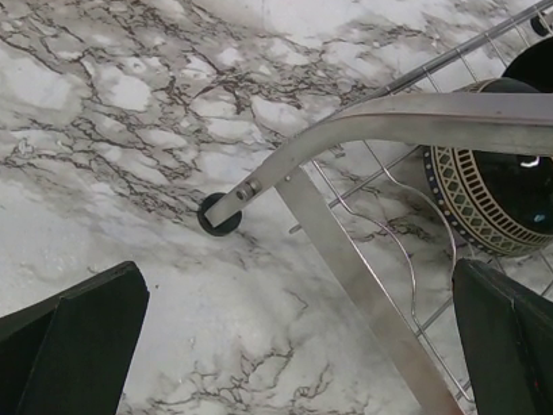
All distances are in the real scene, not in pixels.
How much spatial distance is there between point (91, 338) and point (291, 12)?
297mm

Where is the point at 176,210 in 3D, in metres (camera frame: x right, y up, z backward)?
(-0.053, -0.001, -0.291)

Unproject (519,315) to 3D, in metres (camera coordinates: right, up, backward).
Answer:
(0.047, -0.021, -0.098)

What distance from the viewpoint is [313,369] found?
29.5cm

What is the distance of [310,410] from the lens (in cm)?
28.8

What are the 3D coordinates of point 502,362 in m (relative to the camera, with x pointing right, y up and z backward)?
(0.047, -0.033, -0.107)

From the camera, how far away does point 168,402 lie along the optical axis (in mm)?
261

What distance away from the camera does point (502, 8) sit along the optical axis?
0.466 metres

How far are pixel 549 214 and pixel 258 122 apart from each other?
0.176 meters

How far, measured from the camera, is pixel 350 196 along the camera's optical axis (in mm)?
338

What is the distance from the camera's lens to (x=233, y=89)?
1.070ft

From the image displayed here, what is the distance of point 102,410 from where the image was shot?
124 millimetres

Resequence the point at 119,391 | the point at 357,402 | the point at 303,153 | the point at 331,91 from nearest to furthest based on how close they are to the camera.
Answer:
1. the point at 119,391
2. the point at 303,153
3. the point at 357,402
4. the point at 331,91

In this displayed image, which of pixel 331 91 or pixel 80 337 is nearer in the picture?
pixel 80 337

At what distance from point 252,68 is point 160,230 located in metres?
0.121

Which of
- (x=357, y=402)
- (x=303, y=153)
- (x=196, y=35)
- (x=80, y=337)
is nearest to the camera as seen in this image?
(x=80, y=337)

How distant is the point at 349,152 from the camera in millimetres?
348

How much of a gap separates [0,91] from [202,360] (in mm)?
167

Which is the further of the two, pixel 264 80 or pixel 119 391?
pixel 264 80

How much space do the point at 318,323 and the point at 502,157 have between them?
138 mm

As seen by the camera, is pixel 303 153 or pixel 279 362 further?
pixel 279 362

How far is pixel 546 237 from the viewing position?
0.932ft

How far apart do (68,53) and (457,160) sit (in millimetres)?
217
